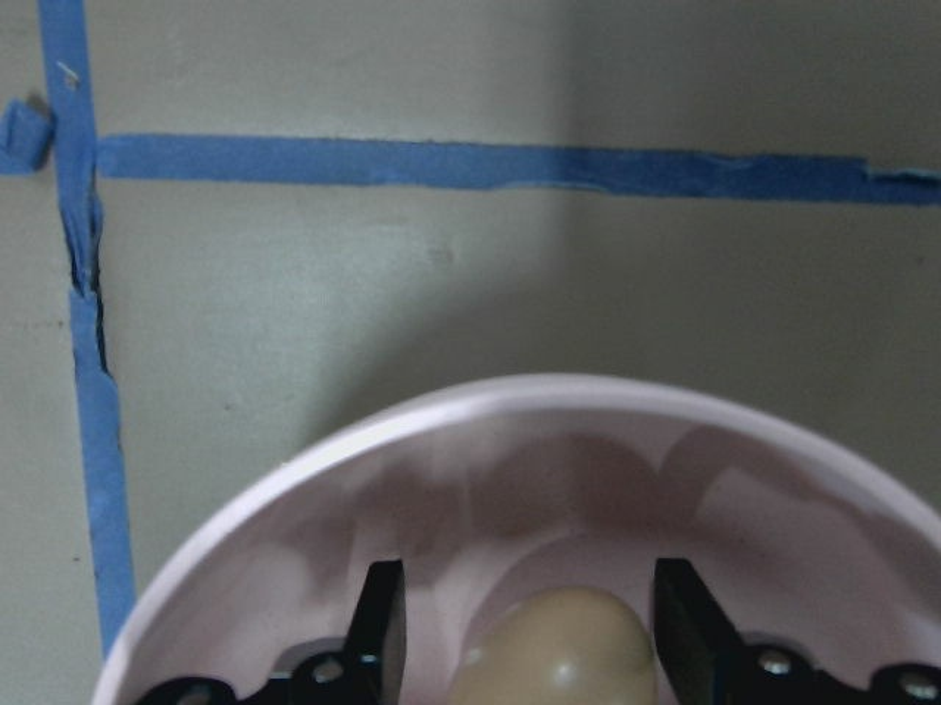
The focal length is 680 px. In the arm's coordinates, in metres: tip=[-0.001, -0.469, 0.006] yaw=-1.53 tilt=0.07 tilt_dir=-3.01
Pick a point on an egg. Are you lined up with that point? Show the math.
Egg: at (569, 646)
Going straight down, the gripper lands at: (527, 599)
Offset right in the picture ~ 0.008 m
Offset up in the picture ~ -0.003 m
Picture right, in the arm's axes = (cos(yaw), sin(yaw)) = (cos(-1.53), sin(-1.53)) = (0.041, -0.999)
Picture up, in the arm's axes = (-sin(yaw), cos(yaw)) = (0.999, 0.041)
Move = offset right * picture right + offset up * picture up = 0.008 * (0.041, -0.999) + (-0.003) * (0.999, 0.041) = (-0.003, -0.008) m
Target = tip + move = (-0.001, -0.469) + (-0.003, -0.008) = (-0.004, -0.477) m
Distance to move = sqrt((-0.003)**2 + (-0.008)**2) = 0.009 m
Lined up (within 0.02 m)? 0.009 < 0.02, so yes
